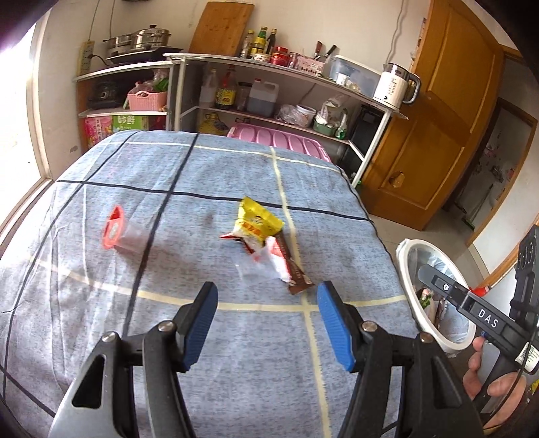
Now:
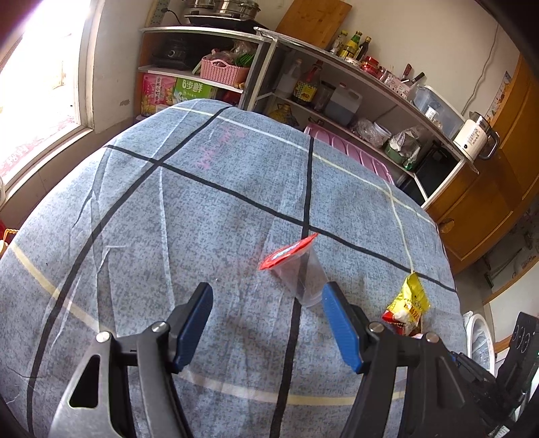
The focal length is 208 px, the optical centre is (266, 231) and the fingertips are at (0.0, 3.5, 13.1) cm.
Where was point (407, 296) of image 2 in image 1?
[240, 216]
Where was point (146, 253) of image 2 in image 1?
[75, 226]
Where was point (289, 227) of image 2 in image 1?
[156, 196]
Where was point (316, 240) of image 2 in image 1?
[175, 199]
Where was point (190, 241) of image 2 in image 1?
[96, 216]
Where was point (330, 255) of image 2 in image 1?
[184, 206]
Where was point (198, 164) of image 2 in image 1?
[107, 176]
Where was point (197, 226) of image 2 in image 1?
[101, 208]
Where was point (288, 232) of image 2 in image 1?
[155, 198]
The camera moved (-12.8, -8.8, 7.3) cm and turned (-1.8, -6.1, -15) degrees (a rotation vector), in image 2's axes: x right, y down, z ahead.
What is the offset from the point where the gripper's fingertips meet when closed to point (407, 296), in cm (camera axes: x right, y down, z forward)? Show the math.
Match in image 1: (240, 216)
Lens distortion: too large to triangulate
Depth by eye ≈ 15.3 cm
Right of the camera ≈ 13.1 cm
Down from the camera ≈ 6.0 cm
Offset = (right, down, depth) - fingertips = (13.1, 6.0, 15.3) - (0.0, 3.5, 13.1) = (13.1, 2.5, 2.2) cm
Would the fingertips close on that exact spot? no
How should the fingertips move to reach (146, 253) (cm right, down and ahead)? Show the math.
Match in image 1: (75, 226)
Lens distortion: too large to triangulate
Depth by eye ≈ 12.8 cm
Right of the camera ≈ -8.5 cm
Down from the camera ≈ 1.6 cm
Offset = (right, down, depth) - fingertips = (-8.5, 1.6, 12.8) - (0.0, 3.5, 13.1) = (-8.5, -1.9, -0.3) cm
Would the fingertips close on that exact spot? no
